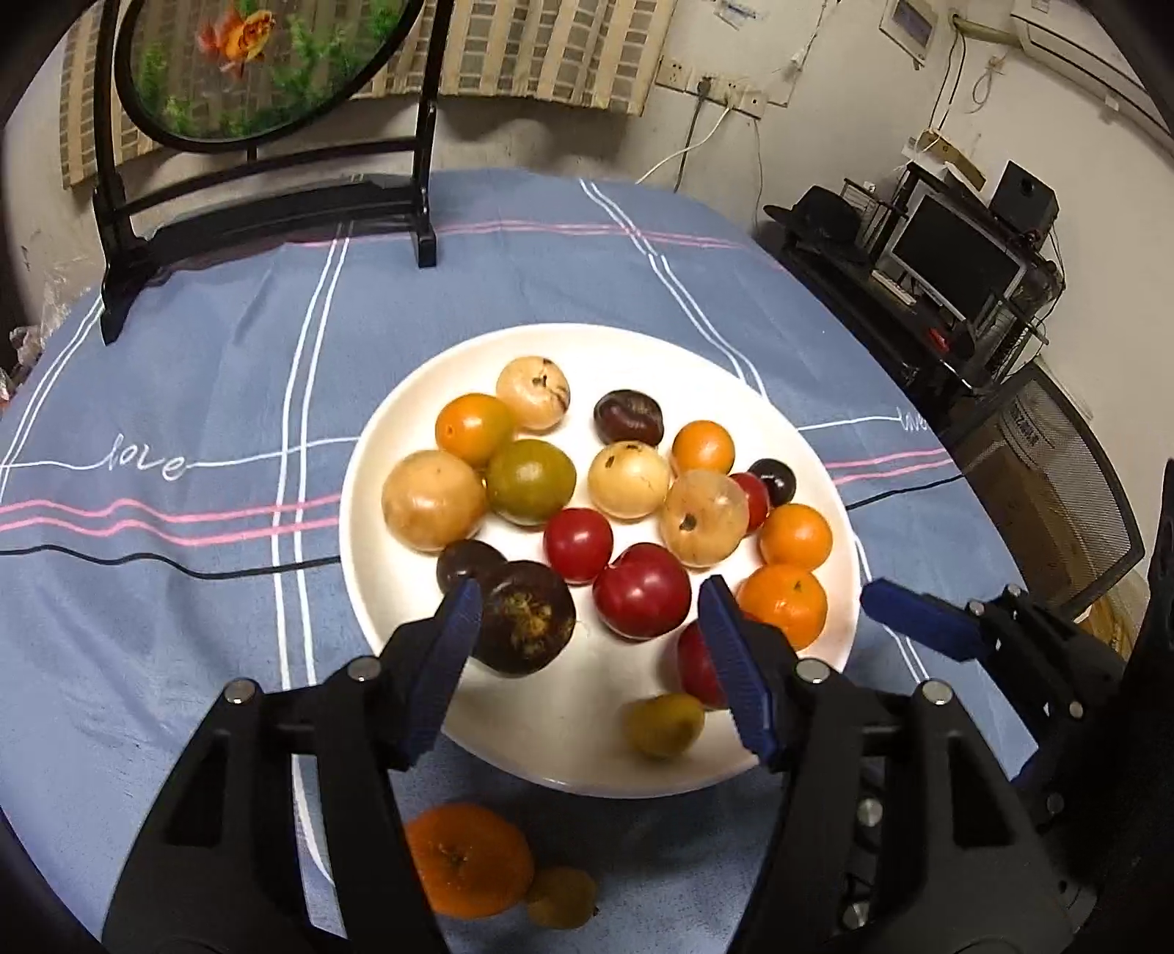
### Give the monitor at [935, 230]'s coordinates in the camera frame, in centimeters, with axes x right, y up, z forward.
(108.4, 73.4, 93.7)

